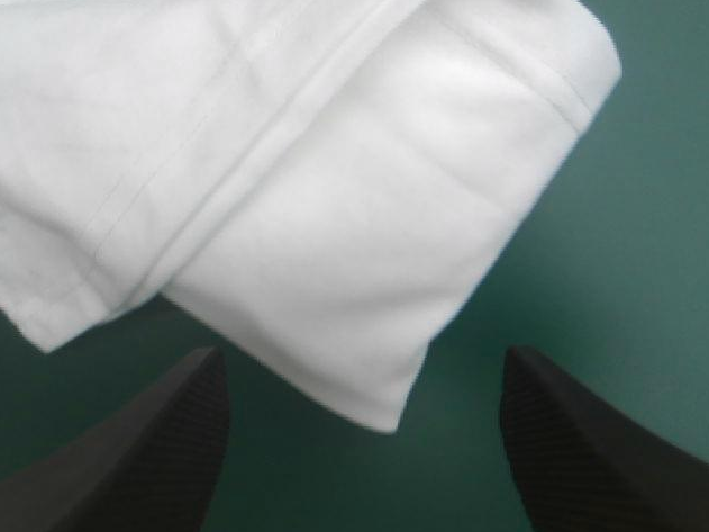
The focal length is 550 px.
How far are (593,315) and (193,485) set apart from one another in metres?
0.13

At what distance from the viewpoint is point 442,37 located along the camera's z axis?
15.3 centimetres

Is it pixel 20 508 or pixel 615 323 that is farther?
pixel 615 323

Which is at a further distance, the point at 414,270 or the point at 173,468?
the point at 414,270

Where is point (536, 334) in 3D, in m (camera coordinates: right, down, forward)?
(0.060, 0.023, 0.187)

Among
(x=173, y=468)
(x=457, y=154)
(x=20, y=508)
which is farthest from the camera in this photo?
(x=457, y=154)

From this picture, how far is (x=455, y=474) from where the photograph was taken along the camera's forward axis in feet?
0.64

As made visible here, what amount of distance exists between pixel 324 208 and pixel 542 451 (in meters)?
0.09

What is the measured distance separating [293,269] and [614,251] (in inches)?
4.06

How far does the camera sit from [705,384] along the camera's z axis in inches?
6.94

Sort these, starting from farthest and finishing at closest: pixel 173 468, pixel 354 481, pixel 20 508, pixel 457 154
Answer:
pixel 354 481
pixel 457 154
pixel 173 468
pixel 20 508

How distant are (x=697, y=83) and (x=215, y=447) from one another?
17.4 centimetres

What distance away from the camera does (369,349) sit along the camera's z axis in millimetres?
162

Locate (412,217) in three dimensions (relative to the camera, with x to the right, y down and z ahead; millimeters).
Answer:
(16, -13, 153)

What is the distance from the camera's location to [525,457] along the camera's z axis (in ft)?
0.36

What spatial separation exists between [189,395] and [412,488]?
124mm

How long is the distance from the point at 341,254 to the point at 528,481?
74 millimetres

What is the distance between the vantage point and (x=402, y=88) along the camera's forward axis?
15.4cm

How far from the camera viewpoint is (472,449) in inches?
7.65

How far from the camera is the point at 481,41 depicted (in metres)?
0.15

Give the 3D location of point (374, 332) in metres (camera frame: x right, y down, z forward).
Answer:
(0.006, 0.019, 0.161)

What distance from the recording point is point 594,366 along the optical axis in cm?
18.3
